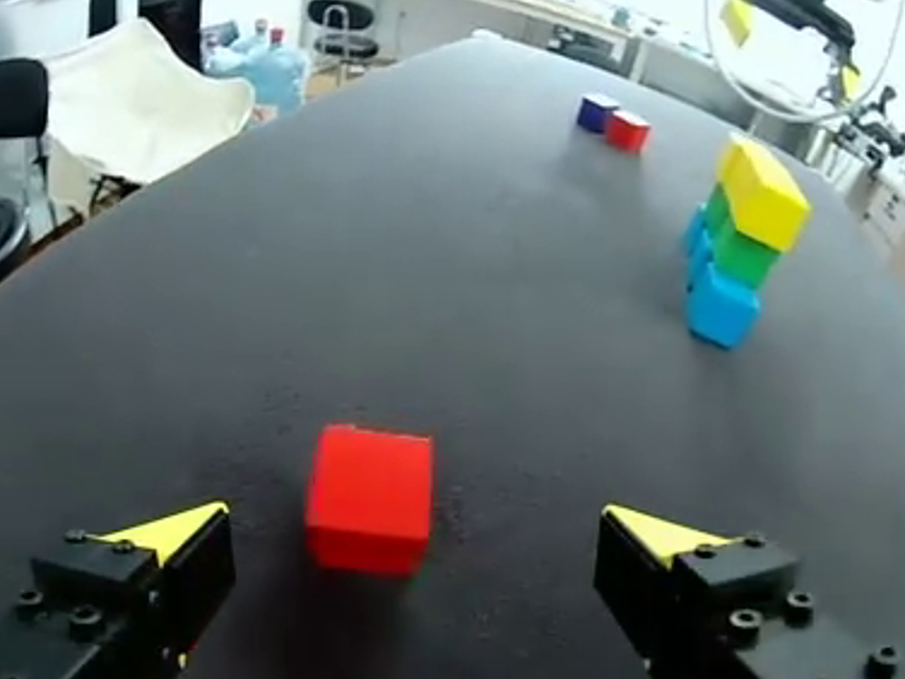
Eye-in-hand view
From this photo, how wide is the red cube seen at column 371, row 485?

About 1.2 inches, judging by the image.

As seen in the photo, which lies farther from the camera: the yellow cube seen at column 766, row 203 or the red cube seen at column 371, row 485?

the yellow cube

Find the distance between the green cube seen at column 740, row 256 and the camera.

Depth: 8.9 inches.

